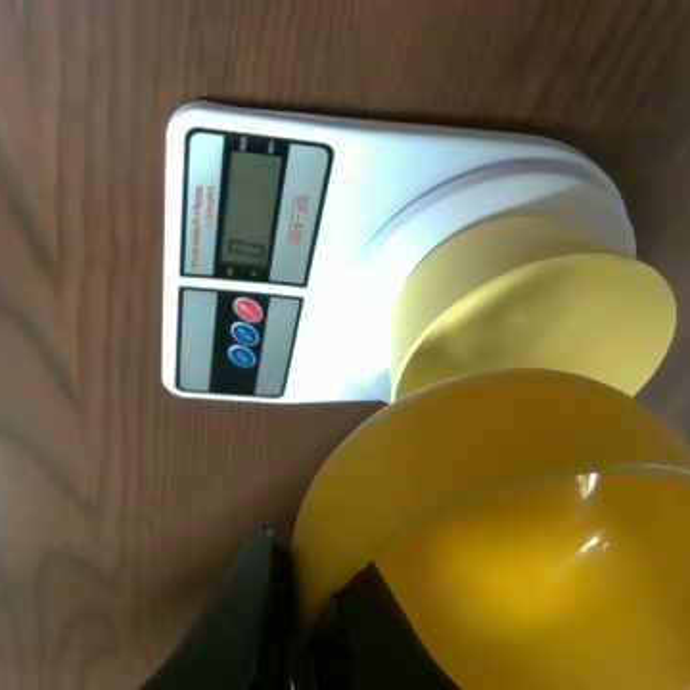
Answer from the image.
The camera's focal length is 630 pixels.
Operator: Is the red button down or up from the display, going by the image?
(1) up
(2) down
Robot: (2)
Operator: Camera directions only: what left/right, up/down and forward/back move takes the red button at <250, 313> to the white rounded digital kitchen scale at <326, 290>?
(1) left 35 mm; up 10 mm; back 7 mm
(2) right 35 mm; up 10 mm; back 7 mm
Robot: (2)
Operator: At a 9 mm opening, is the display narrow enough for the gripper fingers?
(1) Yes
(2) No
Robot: (2)
